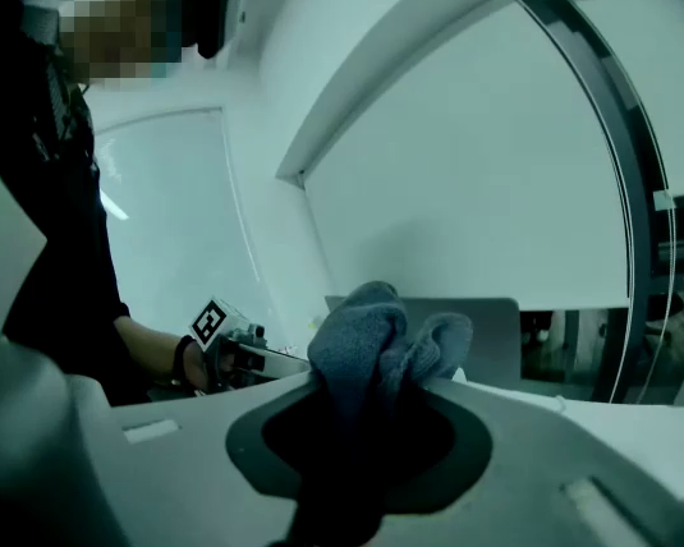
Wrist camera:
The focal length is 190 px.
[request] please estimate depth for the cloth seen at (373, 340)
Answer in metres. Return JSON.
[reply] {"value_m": 0.096}
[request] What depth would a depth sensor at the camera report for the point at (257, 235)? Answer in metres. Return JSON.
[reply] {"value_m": 1.006}
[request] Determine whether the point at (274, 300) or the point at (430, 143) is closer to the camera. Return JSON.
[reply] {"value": "point at (430, 143)"}
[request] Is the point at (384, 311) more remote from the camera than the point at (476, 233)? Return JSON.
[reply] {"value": false}
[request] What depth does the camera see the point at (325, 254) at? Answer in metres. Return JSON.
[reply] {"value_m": 1.111}
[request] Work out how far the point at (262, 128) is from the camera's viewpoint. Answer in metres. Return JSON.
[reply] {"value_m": 1.027}
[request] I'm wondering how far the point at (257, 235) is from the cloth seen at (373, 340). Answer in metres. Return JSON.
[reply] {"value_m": 1.050}
